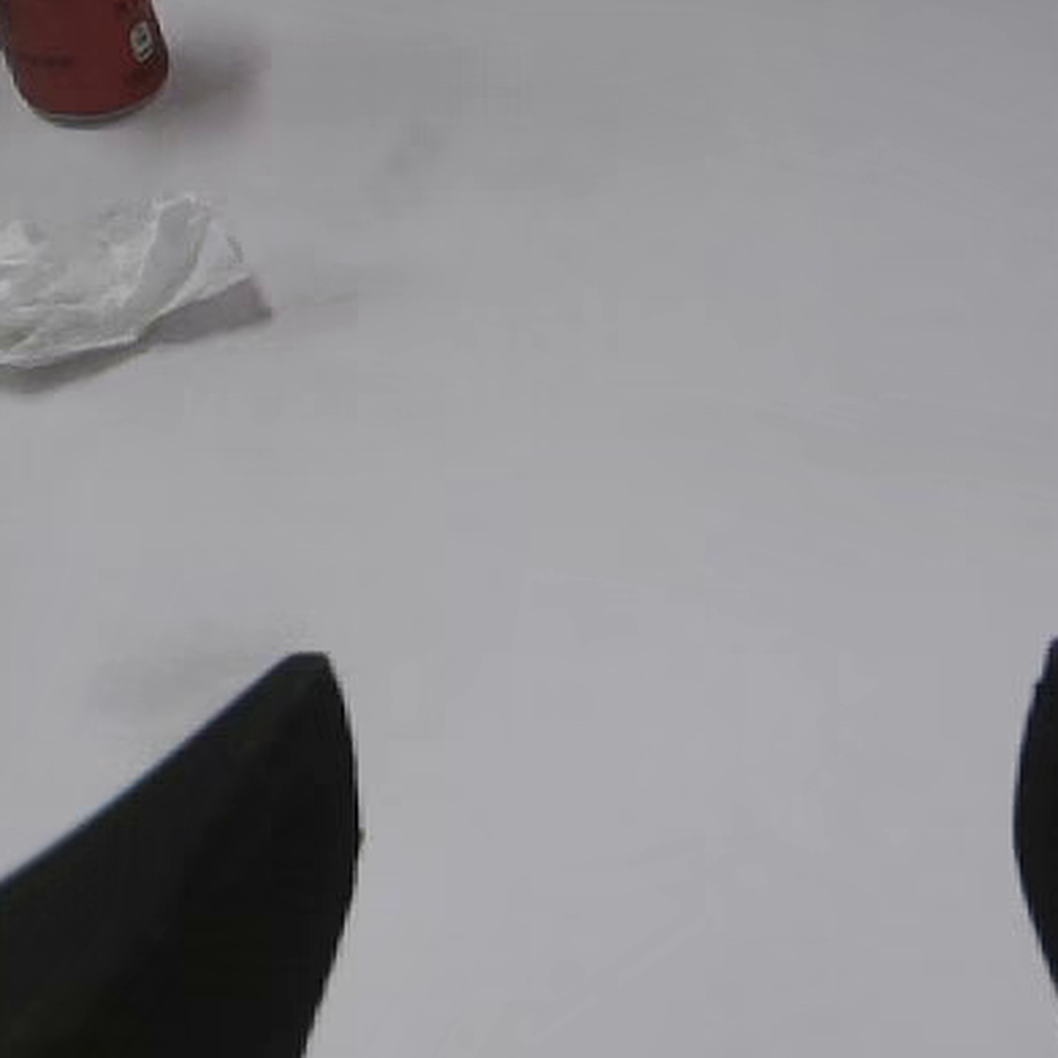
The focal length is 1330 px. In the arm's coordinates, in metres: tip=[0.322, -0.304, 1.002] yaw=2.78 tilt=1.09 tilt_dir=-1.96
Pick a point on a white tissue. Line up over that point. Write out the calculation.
White tissue: at (39, 299)
Where the gripper would land: below the image
Offset right in the image ≈ -0.196 m
Offset up in the image ≈ 0.263 m
Image right, in the arm's axes = (cos(yaw), sin(yaw)) = (cos(2.78), sin(2.78)) = (-0.935, 0.354)
Image up, in the arm's axes = (-sin(yaw), cos(yaw)) = (-0.354, -0.935)
Move = offset right × image right + offset up × image up = -0.196 × (-0.935, 0.354) + 0.263 × (-0.354, -0.935) = (0.090, -0.315) m
Goal = tip + move = (0.322, -0.304) + (0.090, -0.315) = (0.412, -0.619) m
Distance to move = √(0.090² + (-0.315)²) = 0.328 m
Lined up already (within 0.02 m)? 0.328 ≥ 0.02, so no
